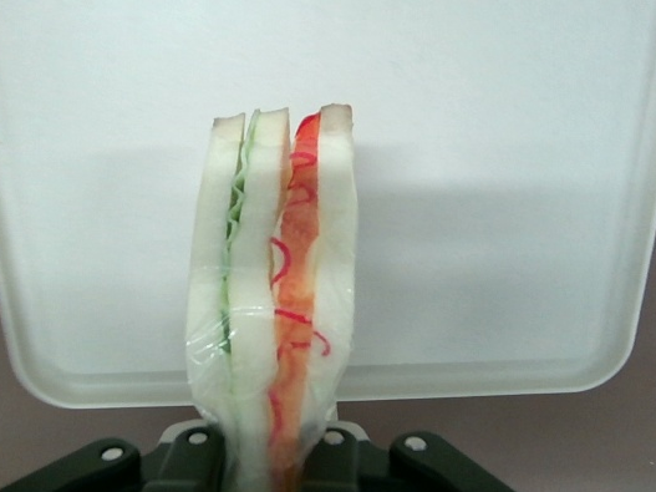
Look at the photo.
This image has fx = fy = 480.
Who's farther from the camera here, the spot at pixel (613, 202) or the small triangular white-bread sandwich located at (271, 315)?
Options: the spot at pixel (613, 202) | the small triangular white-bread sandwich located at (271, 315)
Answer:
the spot at pixel (613, 202)
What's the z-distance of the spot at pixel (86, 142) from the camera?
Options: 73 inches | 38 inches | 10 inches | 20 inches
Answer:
10 inches
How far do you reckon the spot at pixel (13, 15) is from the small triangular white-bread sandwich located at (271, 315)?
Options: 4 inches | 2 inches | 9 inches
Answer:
9 inches
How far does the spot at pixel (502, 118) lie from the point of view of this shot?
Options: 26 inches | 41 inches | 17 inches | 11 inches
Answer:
11 inches
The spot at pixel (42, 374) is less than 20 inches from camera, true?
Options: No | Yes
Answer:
Yes
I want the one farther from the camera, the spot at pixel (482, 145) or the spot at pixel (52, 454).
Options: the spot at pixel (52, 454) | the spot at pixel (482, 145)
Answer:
the spot at pixel (52, 454)
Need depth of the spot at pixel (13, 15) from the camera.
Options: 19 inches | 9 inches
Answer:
9 inches
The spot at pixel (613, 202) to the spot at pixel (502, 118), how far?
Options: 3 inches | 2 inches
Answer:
3 inches
